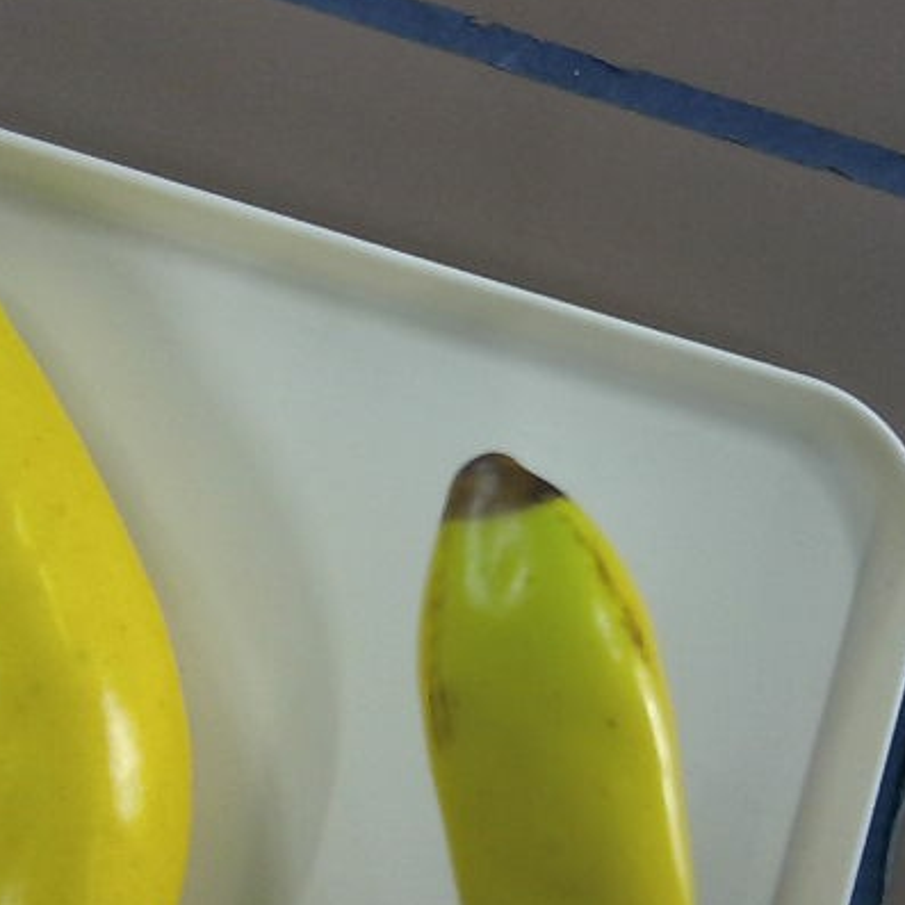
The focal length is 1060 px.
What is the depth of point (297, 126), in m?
0.24
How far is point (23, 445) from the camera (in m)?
0.20
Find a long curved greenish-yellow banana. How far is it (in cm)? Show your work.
Pixel: (543, 689)
Endpoints: (426, 735), (670, 699)
Size in pixels = √((670 − 426)² + (735 − 699)²) = 247 px
True size ≈ 3.4 cm
Depth = focal length × true size / size in pixels = 1060 × 3.4 / 247 = 14.6 cm
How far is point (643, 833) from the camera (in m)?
0.13
